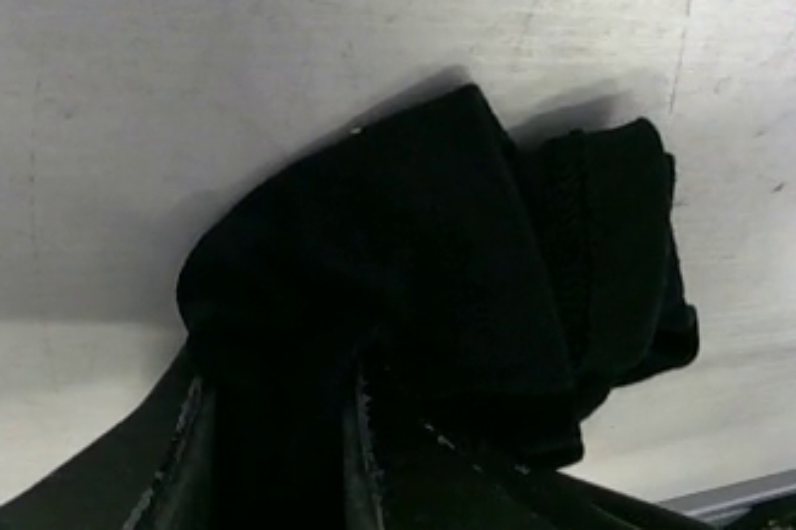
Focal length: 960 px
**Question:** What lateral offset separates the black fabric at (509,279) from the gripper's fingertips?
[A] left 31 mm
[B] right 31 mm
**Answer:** B

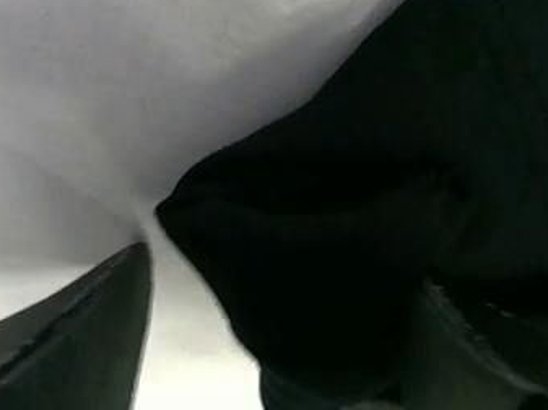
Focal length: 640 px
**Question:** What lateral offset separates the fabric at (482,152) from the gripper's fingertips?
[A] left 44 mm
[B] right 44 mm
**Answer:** B

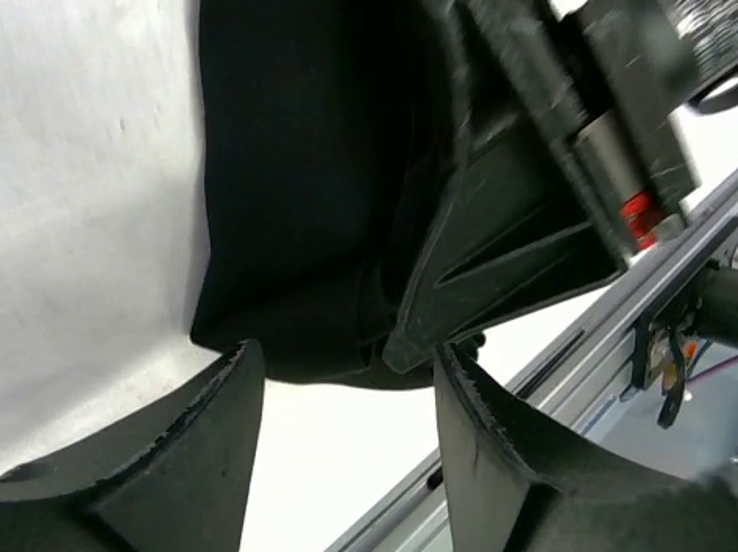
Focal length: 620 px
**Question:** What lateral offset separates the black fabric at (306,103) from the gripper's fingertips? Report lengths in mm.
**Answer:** Left 14 mm.

